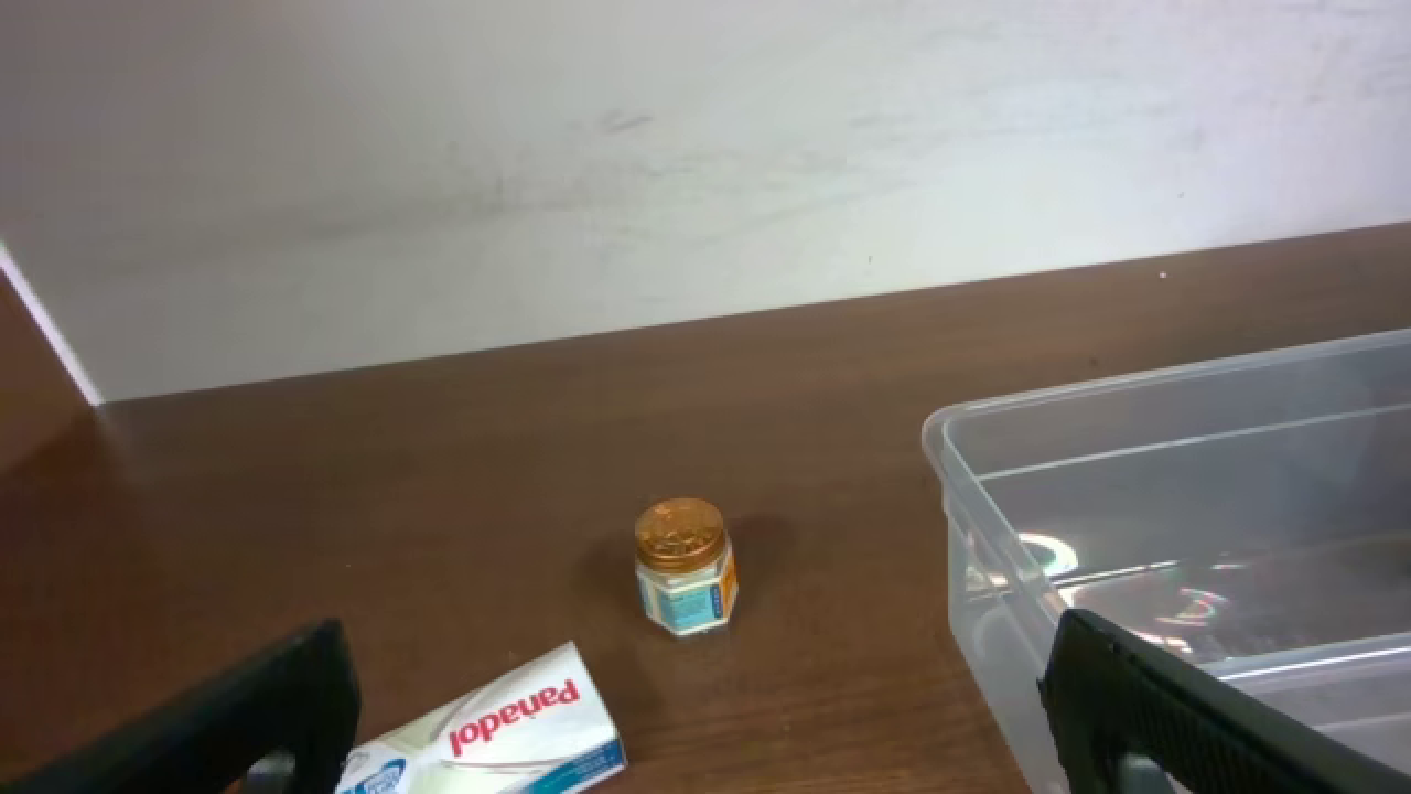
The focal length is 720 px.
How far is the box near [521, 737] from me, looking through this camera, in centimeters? 25.9 centimeters
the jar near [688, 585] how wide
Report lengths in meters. 0.043 meters
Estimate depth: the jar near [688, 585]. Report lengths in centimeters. 30.8 centimeters
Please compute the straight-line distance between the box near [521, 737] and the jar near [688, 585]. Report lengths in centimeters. 8.8 centimeters
